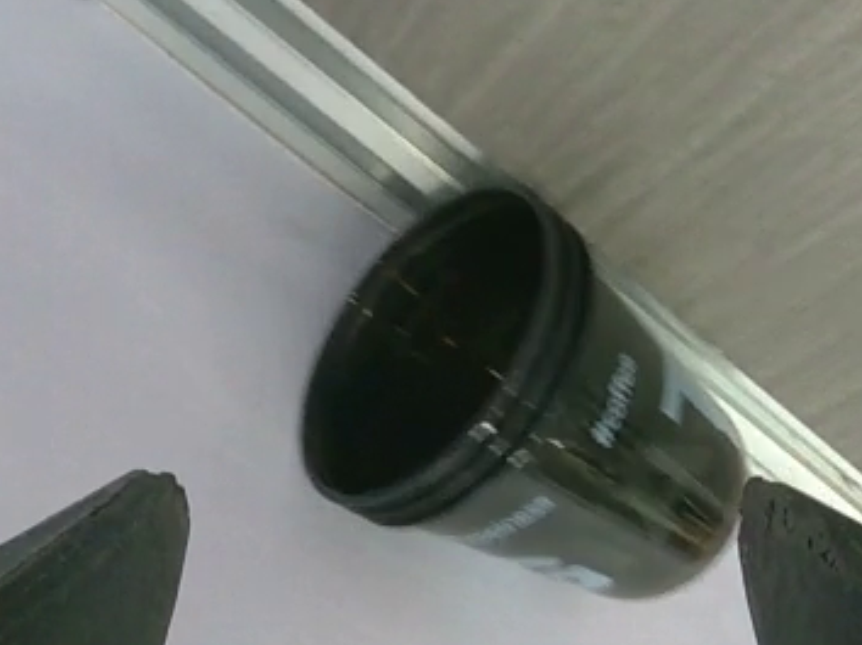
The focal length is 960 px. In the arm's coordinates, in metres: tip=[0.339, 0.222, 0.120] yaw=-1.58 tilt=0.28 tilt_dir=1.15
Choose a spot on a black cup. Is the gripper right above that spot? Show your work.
Black cup: pixel (497, 407)
Where the gripper would land: (581, 146)
Gap right in the image: about -0.005 m
Gap up in the image: about -0.030 m
Image right, in the arm's axes = (cos(yaw), sin(yaw)) = (cos(-1.58), sin(-1.58)) = (-0.009, -1.000)
Image up, in the arm's axes = (-sin(yaw), cos(yaw)) = (1.000, -0.009)
Move = gap right * image right + gap up * image up = -0.005 * (-0.009, -1.000) + (-0.030) * (1.000, -0.009) = (-0.030, 0.005) m
New position = tip + move = (0.339, 0.222) + (-0.030, 0.005) = (0.309, 0.227) m
Length of the move = sqrt((-0.030)^2 + 0.005^2) = 0.030 m
Lined up (within 0.02 m)? 0.030 >= 0.02, so no
